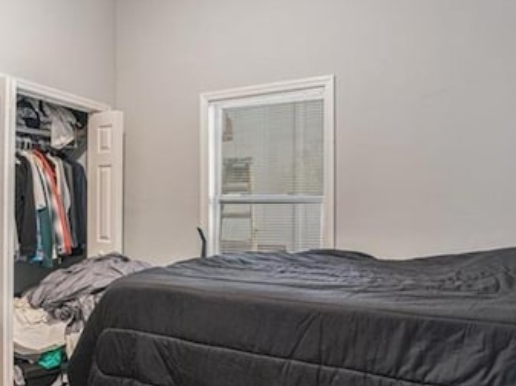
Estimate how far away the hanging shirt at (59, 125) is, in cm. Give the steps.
Endpoints: (50, 103), (60, 148)
True span ≈ 37.1 cm
Span in the image = √((60 - 50)² + (148 - 103)²) = 46 px
Focal length ≈ 450 px
Depth = focal length · true span / span in the image = 450 · 37.1 / 46 = 362.9 cm
